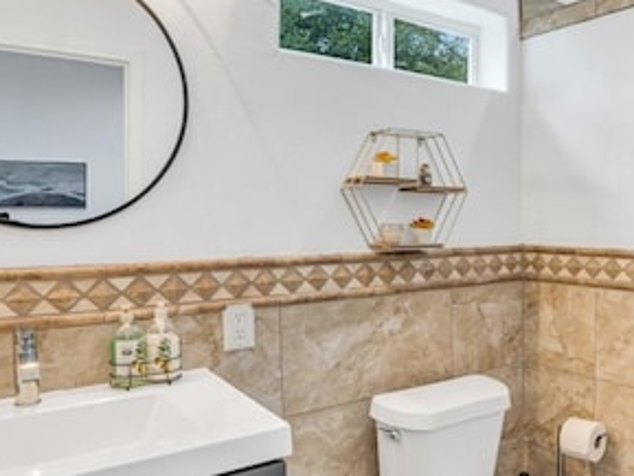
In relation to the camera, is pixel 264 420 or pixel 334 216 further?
pixel 334 216

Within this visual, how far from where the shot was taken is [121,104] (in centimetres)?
157

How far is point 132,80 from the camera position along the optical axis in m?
1.58

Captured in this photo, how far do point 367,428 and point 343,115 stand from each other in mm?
979

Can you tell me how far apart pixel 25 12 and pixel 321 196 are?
83 cm

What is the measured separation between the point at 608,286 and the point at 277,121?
122 cm

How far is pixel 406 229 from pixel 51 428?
3.48ft

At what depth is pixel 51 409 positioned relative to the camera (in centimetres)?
139

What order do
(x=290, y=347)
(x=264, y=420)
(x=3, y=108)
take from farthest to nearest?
(x=290, y=347) > (x=3, y=108) > (x=264, y=420)

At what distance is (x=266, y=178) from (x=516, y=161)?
40.2 inches

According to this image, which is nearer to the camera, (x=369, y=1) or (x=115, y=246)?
(x=115, y=246)

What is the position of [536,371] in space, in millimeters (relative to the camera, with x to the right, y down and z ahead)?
(857, 523, 2196)

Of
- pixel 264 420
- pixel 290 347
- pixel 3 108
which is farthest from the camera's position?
pixel 290 347

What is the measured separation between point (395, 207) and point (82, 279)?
3.01 ft

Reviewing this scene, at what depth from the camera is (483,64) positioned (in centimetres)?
222

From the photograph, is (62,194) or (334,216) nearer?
(62,194)

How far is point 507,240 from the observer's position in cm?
218

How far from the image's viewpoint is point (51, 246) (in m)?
1.52

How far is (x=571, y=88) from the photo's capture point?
2.00 metres

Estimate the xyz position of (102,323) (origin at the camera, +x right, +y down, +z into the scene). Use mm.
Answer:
(-482, 198, 1549)

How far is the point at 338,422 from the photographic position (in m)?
1.84

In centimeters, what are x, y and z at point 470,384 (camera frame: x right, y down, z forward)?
(50, 48, 187)

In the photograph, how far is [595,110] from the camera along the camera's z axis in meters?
1.91
